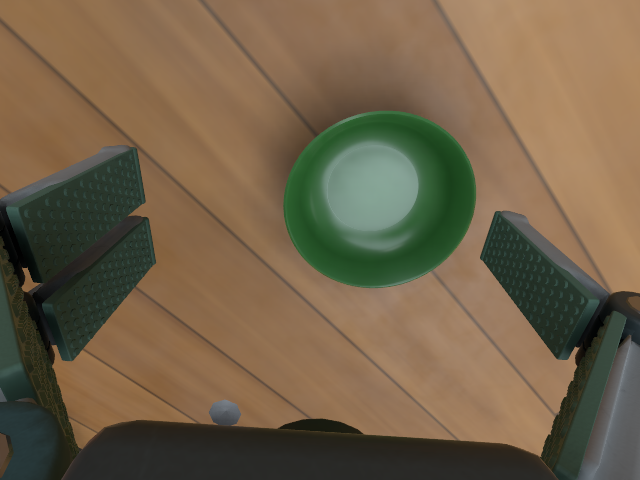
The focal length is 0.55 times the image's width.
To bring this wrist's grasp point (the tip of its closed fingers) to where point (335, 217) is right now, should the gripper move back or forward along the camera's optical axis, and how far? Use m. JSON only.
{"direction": "forward", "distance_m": 0.062}

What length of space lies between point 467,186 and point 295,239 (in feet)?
0.33

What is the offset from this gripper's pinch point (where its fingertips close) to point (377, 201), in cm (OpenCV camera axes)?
(3.8, -1.6, 5.7)

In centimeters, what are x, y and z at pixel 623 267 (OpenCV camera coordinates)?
(21.9, 2.0, 26.1)

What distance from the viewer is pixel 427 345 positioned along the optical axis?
11.81 inches

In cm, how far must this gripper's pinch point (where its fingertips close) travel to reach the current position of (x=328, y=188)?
5.9

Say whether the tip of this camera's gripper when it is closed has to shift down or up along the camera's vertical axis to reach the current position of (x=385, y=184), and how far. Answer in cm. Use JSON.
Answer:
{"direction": "up", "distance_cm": 2.6}

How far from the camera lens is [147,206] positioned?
0.24 meters

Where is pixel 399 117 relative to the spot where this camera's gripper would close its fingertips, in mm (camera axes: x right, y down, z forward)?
(40, -52, 4)

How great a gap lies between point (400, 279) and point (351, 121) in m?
0.10

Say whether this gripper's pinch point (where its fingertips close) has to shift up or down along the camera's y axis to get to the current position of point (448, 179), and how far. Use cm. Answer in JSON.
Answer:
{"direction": "up", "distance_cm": 2.7}

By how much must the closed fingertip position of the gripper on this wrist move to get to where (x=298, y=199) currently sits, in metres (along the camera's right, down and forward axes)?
(-0.012, -0.015, 0.040)

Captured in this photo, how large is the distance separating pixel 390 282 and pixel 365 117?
0.10 m

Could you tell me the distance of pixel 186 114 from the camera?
0.22 m

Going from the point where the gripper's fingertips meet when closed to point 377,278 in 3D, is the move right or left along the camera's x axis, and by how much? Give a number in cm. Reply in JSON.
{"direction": "right", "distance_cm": 3.7}

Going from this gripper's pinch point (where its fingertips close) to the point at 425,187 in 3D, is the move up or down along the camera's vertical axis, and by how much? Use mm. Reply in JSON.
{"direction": "up", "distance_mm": 24}

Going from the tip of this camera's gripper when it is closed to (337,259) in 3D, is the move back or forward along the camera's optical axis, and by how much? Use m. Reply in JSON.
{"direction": "forward", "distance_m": 0.058}

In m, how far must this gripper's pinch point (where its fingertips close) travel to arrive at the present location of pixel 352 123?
0.06

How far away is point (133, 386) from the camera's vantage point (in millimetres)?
330

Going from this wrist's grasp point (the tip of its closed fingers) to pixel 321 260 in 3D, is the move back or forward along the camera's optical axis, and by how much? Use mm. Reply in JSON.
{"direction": "forward", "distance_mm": 49}
